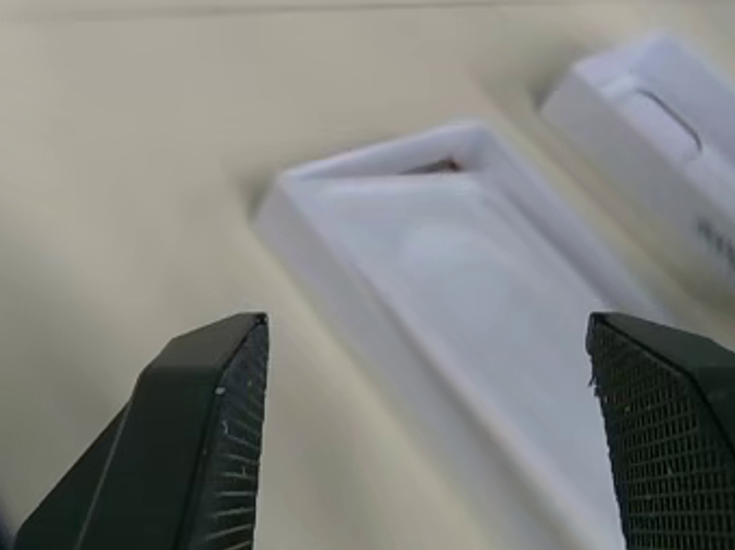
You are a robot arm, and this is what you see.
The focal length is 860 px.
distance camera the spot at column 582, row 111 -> It's roughly 330mm from the lens.
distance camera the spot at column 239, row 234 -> It's roughly 226mm from the lens.
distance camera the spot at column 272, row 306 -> It's roughly 217mm from the lens.
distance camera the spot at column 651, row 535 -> It's roughly 83mm from the lens.
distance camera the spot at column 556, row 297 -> It's roughly 267mm from the lens.
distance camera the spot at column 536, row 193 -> It's roughly 286mm from the lens.
